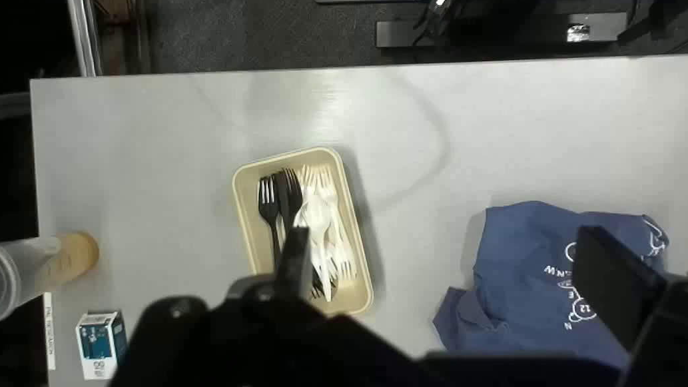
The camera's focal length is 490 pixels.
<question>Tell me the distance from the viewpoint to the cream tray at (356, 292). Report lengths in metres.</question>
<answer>0.659 m.</answer>
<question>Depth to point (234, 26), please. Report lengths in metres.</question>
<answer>1.484 m.</answer>
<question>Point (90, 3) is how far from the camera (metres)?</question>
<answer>1.160 m.</answer>
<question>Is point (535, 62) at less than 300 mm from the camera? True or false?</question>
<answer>False.</answer>
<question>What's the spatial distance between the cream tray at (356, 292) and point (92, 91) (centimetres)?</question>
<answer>49.1 cm.</answer>
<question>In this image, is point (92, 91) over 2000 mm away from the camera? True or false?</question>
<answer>False.</answer>
